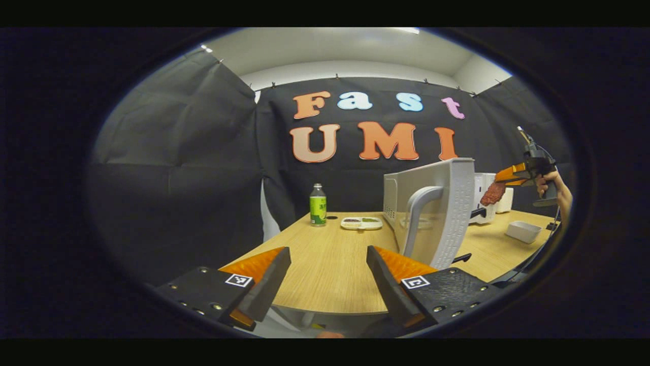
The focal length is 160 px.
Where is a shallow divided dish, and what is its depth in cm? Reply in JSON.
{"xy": [361, 222], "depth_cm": 61.7}
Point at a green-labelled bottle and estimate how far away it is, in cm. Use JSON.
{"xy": [318, 205], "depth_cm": 62.0}
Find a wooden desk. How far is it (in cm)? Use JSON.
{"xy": [329, 258], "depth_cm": 34.1}
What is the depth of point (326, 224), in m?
0.642
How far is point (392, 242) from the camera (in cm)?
41.2
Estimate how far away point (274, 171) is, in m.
1.080
